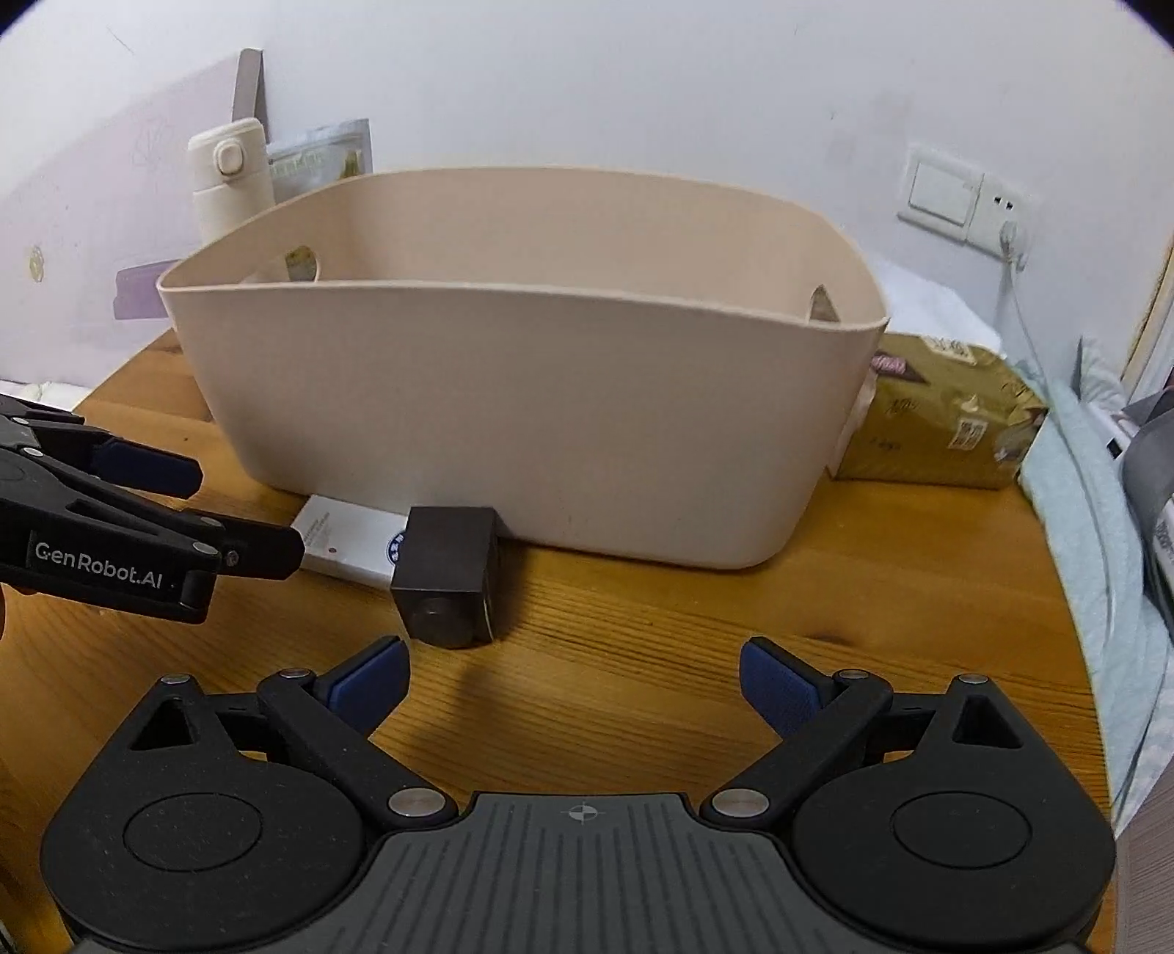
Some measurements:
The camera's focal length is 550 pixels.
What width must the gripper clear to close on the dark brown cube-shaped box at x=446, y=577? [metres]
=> In reality, the dark brown cube-shaped box at x=446, y=577 is 0.035 m wide.
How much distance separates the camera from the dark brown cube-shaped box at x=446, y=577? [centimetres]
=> The depth of the dark brown cube-shaped box at x=446, y=577 is 17.9 cm.
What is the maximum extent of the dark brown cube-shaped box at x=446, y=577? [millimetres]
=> The length of the dark brown cube-shaped box at x=446, y=577 is about 52 mm.
